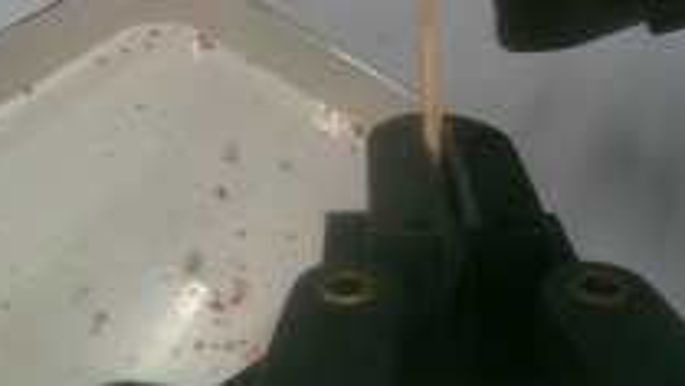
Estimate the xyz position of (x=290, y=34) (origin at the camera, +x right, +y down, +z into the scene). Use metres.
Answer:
(-0.017, -0.051, 0.226)

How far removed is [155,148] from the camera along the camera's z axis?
0.201 m

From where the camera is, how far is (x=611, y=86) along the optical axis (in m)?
0.280

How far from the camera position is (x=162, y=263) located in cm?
17.9

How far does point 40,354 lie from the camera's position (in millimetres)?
159

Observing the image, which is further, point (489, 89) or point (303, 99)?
point (489, 89)

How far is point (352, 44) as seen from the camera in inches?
10.14

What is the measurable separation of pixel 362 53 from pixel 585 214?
0.312ft

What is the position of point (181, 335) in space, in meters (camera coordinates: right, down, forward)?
(-0.037, 0.033, 0.169)

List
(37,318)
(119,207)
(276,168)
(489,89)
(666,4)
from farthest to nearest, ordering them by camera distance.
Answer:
(489,89) > (276,168) > (119,207) > (37,318) > (666,4)

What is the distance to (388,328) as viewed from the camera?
6.4 cm

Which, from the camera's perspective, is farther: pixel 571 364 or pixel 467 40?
pixel 467 40

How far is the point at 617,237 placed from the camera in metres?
0.228

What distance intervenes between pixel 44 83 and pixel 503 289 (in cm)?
17.2

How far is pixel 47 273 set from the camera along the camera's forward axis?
17.1 centimetres

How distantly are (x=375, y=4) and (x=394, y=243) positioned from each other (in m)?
0.215

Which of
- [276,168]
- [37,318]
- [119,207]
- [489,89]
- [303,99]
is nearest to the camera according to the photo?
[37,318]

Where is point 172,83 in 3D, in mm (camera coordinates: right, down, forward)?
(-52, -34, 218)

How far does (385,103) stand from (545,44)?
108 mm

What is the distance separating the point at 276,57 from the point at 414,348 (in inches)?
6.65

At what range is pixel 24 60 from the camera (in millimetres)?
201

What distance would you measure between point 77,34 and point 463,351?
17.7 cm

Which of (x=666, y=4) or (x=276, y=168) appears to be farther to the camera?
(x=276, y=168)
